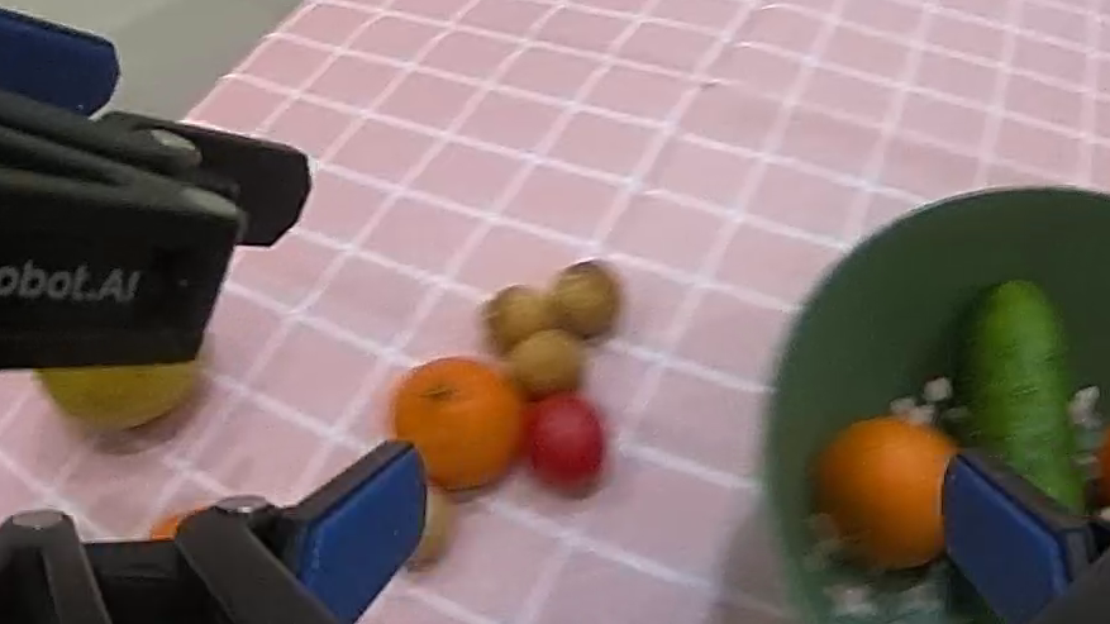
width of the red fruit seen at x=567, y=438? (Unit: centimetres) A rough figure will do. Say it as you would aloud. Three centimetres
From the yellow fruit seen at x=119, y=394, how far is the red fruit seen at x=567, y=438? (Unit: centimetres) A rough figure will do. Say it as you would aloud. Sixteen centimetres
